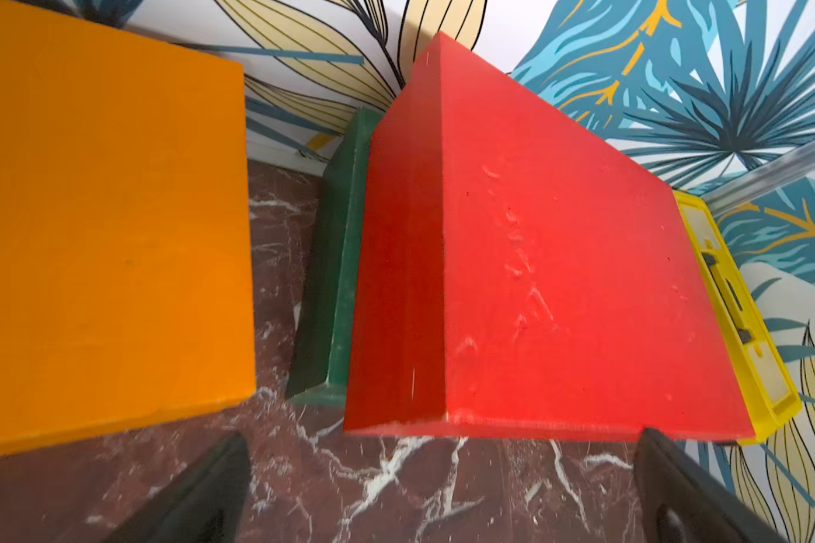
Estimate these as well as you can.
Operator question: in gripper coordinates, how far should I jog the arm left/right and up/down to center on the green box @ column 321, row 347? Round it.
9 centimetres left / 13 centimetres down

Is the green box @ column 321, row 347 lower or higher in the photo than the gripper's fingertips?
Higher

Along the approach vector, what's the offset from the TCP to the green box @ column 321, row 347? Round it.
Approximately 17 centimetres

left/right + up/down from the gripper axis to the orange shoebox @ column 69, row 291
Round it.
20 centimetres left / 4 centimetres down

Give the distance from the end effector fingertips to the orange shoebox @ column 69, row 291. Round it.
Approximately 23 centimetres

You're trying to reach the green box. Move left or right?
Left

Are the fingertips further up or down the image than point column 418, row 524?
Up

